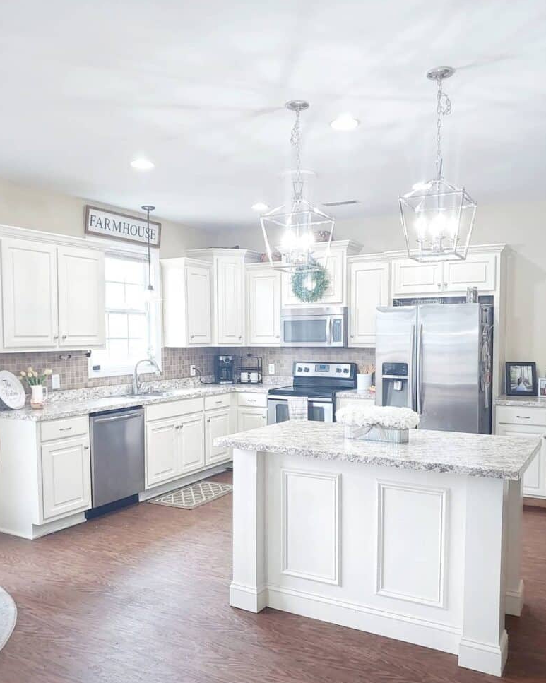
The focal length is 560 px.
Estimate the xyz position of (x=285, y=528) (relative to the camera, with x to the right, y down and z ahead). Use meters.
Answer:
(0.07, 0.99, 2.92)

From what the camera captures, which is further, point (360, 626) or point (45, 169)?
point (45, 169)

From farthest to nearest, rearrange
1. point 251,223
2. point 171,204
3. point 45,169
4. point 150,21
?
point 251,223
point 171,204
point 45,169
point 150,21

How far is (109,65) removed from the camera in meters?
2.54

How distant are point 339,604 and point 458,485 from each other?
903mm

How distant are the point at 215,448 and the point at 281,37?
13.8ft

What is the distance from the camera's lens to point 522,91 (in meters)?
2.82

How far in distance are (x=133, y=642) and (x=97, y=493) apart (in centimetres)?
189

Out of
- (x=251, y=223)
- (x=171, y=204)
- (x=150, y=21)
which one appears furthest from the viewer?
(x=251, y=223)

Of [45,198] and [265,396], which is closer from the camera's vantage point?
[45,198]

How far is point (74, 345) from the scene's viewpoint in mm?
4491

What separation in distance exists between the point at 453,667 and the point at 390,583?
0.43m

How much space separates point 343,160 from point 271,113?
971mm

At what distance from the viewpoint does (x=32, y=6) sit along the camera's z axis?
81.9 inches

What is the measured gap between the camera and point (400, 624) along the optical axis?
263 cm

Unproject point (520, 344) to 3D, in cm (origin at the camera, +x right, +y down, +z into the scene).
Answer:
(234, 3, 524)

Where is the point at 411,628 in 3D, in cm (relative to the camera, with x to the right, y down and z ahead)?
(65, 136, 260)

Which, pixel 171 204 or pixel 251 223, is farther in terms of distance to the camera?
pixel 251 223

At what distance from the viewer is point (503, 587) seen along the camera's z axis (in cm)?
244

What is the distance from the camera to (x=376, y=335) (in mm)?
5111

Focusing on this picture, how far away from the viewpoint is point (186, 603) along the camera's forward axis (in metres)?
3.01

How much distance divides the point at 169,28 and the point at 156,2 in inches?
7.2

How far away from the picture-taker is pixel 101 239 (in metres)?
5.20
